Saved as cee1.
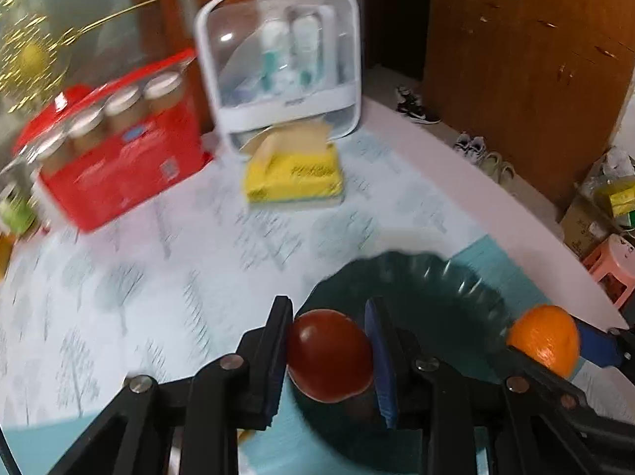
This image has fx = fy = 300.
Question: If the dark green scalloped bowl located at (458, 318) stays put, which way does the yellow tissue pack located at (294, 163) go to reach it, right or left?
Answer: Right

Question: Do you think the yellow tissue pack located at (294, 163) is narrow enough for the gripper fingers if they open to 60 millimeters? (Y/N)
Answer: N

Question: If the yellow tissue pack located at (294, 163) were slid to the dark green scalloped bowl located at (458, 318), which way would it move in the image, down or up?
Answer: Down

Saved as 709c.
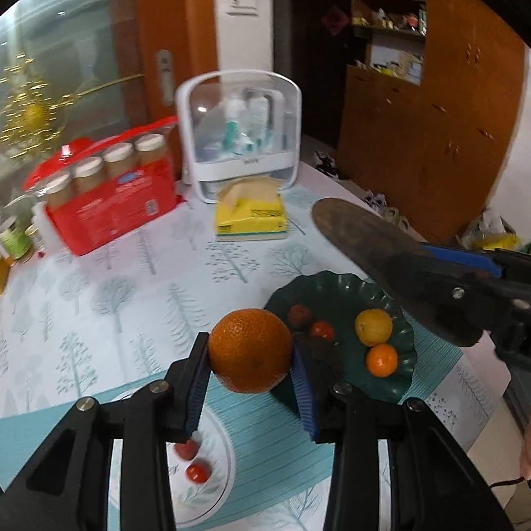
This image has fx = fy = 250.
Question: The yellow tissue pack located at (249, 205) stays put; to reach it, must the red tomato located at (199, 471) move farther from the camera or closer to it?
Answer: Farther

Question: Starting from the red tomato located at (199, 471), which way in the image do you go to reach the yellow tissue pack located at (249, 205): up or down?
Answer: Up

